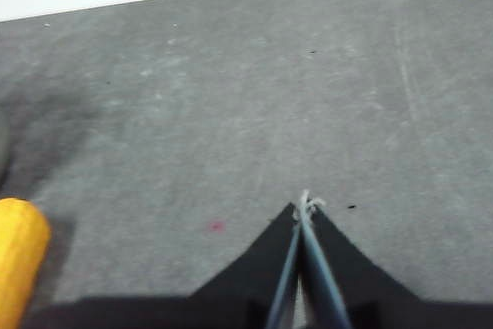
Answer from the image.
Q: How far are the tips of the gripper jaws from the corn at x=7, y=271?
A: About 205 mm
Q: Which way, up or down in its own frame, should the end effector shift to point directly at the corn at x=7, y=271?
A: Down
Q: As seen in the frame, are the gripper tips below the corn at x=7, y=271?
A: No
